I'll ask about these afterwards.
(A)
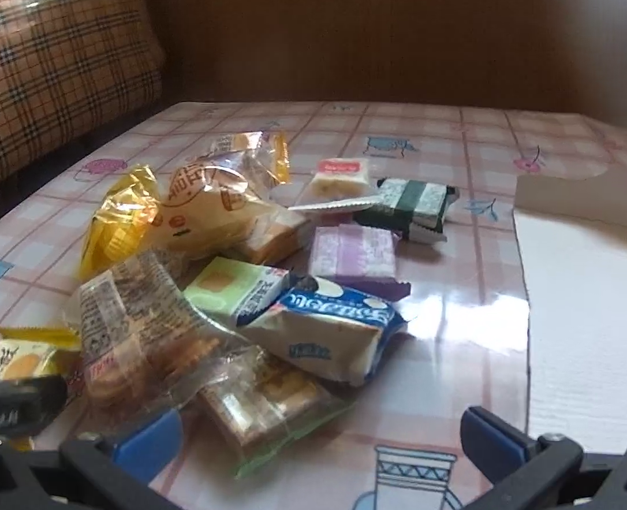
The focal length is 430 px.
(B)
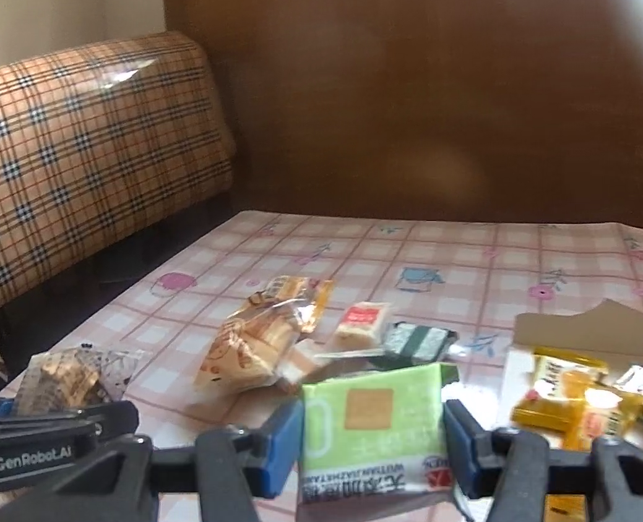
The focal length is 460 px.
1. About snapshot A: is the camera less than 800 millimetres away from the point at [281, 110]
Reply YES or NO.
YES.
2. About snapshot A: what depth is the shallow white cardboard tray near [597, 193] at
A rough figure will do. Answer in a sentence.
The depth is 273 millimetres.
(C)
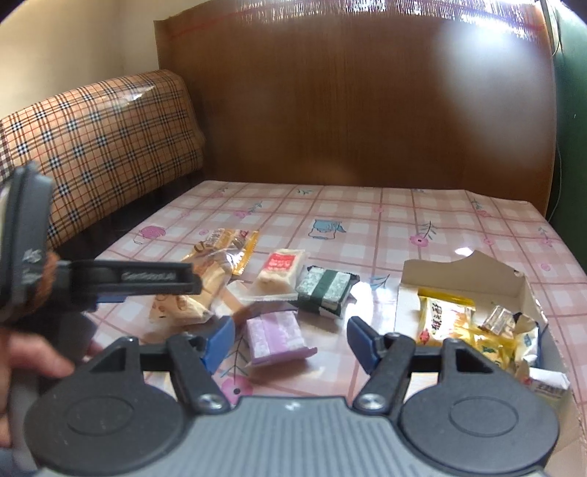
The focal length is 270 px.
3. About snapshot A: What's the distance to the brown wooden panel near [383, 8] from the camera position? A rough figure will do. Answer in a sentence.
I'd say 854 millimetres.
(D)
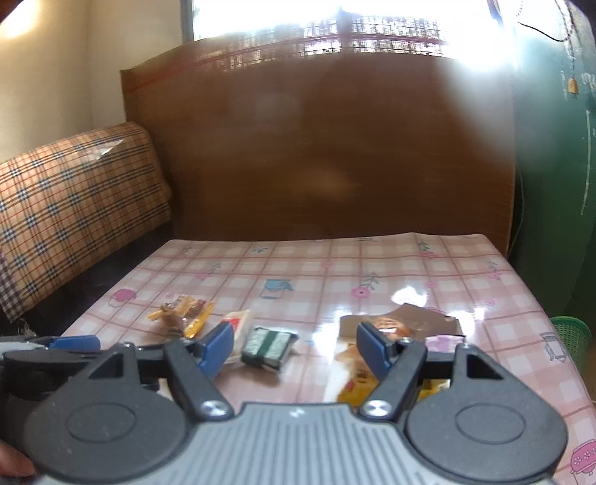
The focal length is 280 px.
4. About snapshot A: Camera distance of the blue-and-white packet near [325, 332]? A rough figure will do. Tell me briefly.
Depth: 164 millimetres.
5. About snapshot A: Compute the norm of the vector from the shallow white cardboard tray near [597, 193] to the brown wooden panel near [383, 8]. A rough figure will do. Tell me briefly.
About 777 millimetres, straight-line.
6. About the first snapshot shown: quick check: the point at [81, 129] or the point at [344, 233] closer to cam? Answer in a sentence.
The closer one is the point at [344, 233].
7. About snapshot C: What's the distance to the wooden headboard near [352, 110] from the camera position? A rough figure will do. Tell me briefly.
Somewhere near 825 millimetres.
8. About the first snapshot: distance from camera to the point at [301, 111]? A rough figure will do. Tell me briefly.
545 millimetres or so.
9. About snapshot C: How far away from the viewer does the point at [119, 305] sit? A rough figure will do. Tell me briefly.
Approximately 296 millimetres.
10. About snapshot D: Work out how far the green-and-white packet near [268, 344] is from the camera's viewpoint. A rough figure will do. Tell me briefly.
Maybe 318 millimetres.
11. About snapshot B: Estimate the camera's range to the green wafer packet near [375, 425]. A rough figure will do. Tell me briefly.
About 115 millimetres from the camera.
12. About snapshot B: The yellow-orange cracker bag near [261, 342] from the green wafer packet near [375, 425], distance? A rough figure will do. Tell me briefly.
Approximately 260 millimetres.
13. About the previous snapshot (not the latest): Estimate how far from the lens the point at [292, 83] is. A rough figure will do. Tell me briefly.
839 millimetres, roughly.
